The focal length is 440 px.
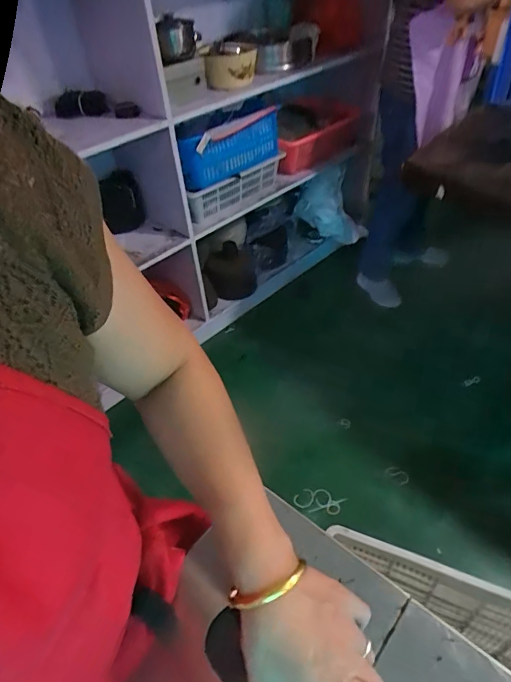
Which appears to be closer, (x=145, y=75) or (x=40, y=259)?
(x=40, y=259)

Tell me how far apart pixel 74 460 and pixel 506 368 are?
188.7cm

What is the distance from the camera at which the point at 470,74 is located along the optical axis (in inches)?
57.07

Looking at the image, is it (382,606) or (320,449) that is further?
(320,449)

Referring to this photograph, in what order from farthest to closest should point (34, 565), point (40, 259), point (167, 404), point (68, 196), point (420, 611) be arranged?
point (420, 611) → point (167, 404) → point (68, 196) → point (40, 259) → point (34, 565)

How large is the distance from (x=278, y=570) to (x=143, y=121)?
138.3 centimetres

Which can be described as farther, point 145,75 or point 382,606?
point 145,75

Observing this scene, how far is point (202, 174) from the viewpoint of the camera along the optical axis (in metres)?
1.570

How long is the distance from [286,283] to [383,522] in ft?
4.240

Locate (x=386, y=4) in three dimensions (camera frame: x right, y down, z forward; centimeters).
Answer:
(57.7, -148.8, 194.8)

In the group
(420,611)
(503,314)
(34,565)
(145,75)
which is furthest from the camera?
(503,314)

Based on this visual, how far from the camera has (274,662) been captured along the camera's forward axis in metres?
0.316

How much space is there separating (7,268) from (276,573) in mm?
275

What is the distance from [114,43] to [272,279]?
114.0 cm

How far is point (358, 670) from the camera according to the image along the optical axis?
1.049ft

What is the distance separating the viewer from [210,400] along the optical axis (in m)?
0.386

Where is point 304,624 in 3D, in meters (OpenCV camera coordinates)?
(0.035, 0.204, 0.317)

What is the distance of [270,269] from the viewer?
210.8 centimetres

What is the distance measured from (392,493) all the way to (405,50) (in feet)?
5.141

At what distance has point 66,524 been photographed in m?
0.211

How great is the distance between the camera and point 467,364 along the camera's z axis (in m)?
1.946

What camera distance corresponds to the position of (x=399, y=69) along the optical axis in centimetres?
171.4

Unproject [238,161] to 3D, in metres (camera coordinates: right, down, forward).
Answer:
(-0.066, -0.681, 1.675)
